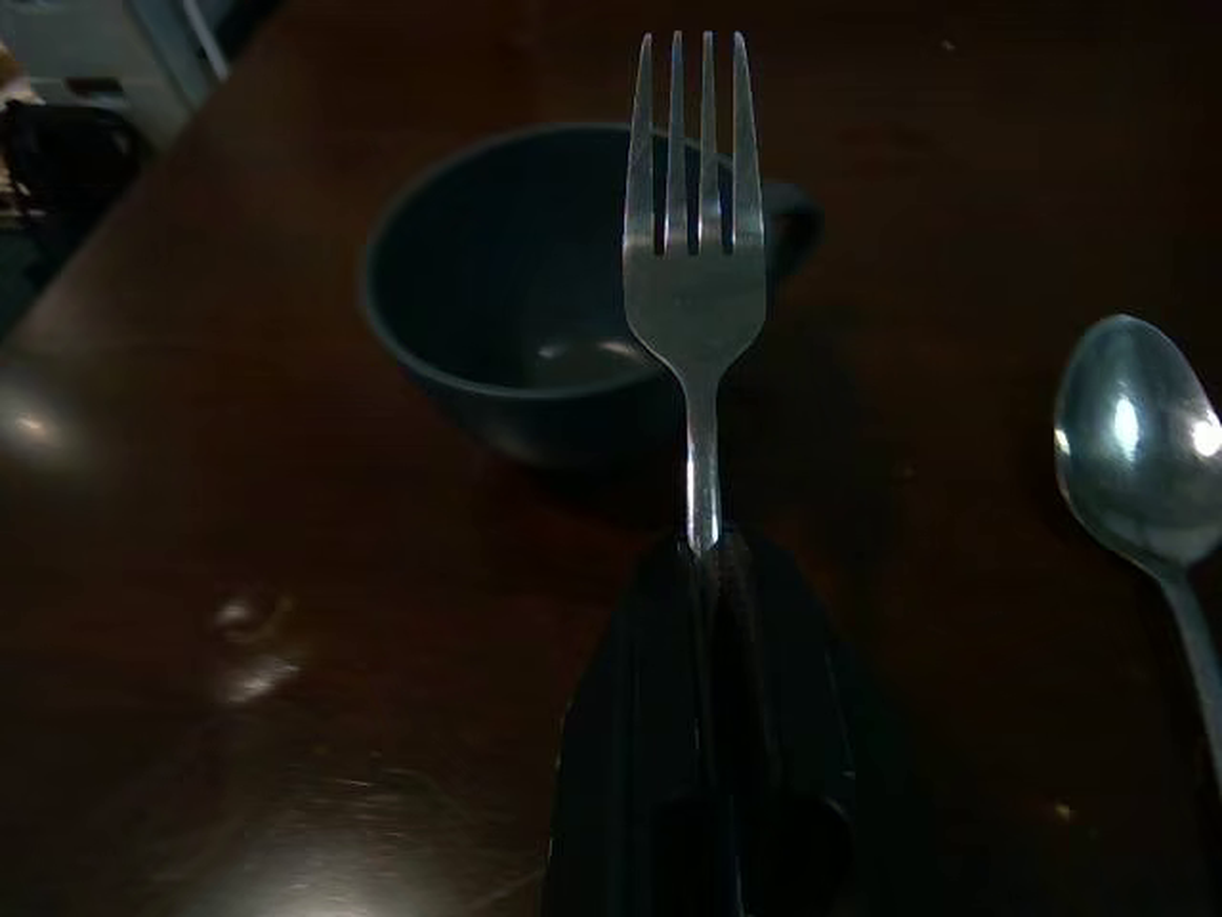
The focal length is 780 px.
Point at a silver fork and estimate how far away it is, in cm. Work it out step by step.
Location: (694, 304)
Opposite edges: (625, 297), (764, 297)
Size in the image = 764 - 625 = 139 px
Physical size ≈ 2.3 cm
Depth = focal length × physical size / size in the image = 780 × 2.3 / 139 = 12.9 cm
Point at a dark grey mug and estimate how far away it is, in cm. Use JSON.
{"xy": [531, 325], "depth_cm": 25.2}
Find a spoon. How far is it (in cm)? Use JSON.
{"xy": [1138, 430], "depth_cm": 20.7}
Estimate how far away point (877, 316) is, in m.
0.271
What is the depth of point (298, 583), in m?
0.231
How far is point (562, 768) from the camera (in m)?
0.071
